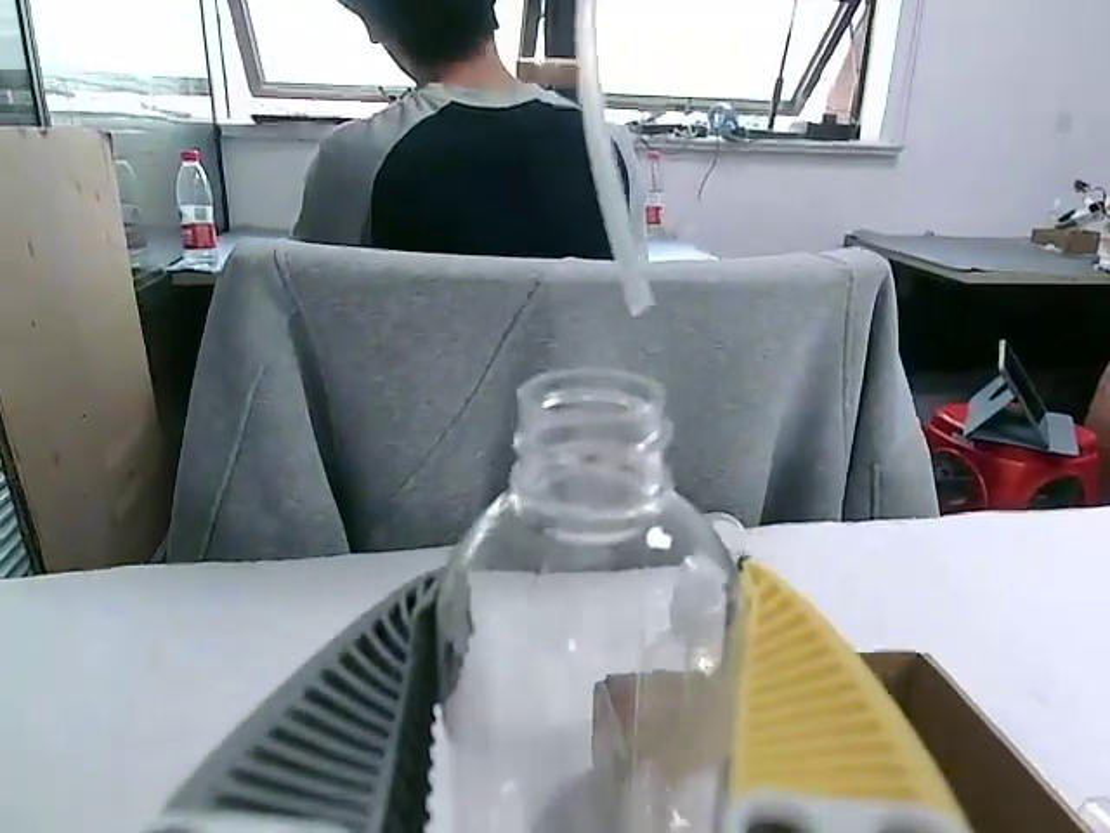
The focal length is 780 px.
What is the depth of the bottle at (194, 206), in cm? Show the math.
True span: about 21.0 cm
Edge pixels: (189, 149), (201, 268)
Span in pixels = sqrt((201 - 189)^2 + (268 - 149)^2) = 120 px
Distance from the camera = focal length * true span / span in pixels = 780 * 21.0 / 120 = 136.5 cm
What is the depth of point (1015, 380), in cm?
133.9
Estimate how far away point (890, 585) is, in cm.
47.9
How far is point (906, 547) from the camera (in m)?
0.524
